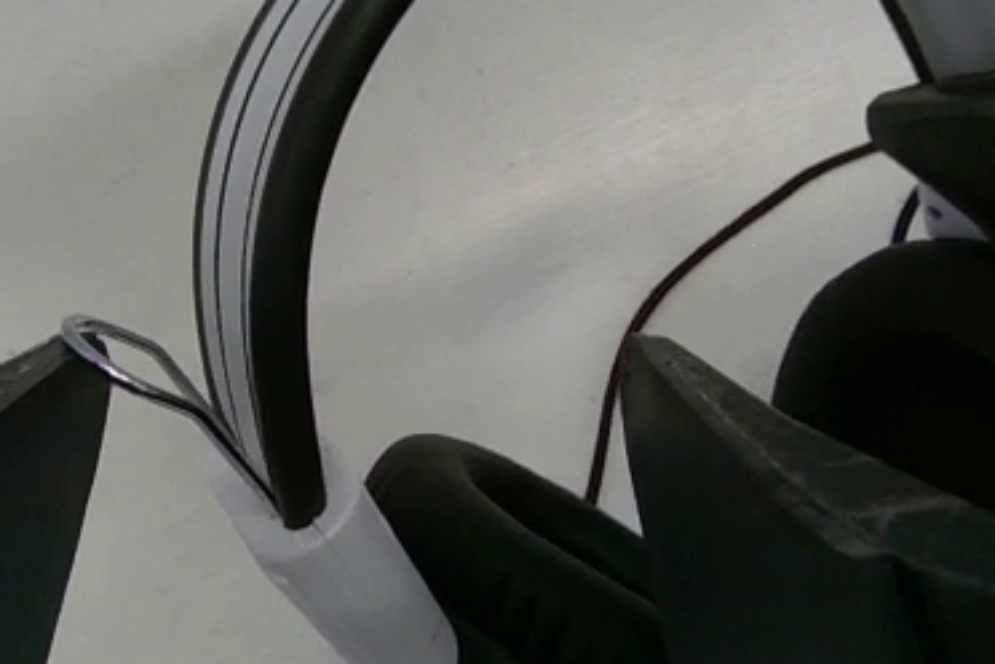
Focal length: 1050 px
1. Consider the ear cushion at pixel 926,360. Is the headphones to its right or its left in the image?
left
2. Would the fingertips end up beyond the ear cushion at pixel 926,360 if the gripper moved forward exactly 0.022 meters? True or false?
false
